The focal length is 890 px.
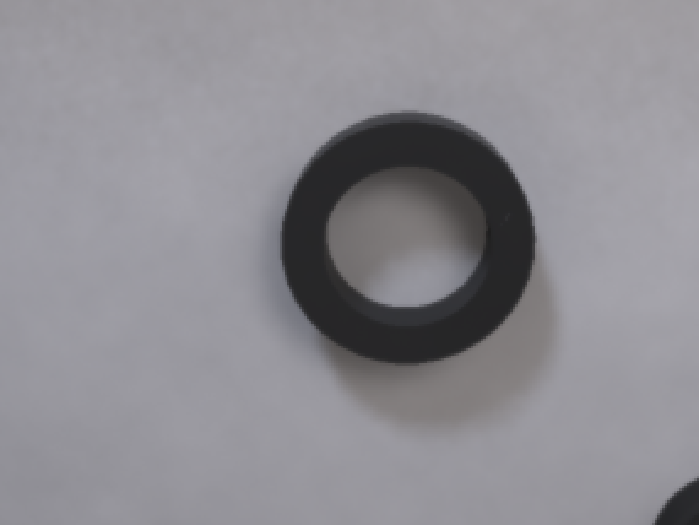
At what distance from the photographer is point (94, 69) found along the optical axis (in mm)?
406

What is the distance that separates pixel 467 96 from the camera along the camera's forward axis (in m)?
0.40

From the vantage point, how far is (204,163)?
16.45 inches

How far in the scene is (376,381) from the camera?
17.77 inches

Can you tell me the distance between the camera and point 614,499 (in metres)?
0.47

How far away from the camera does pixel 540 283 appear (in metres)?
0.43
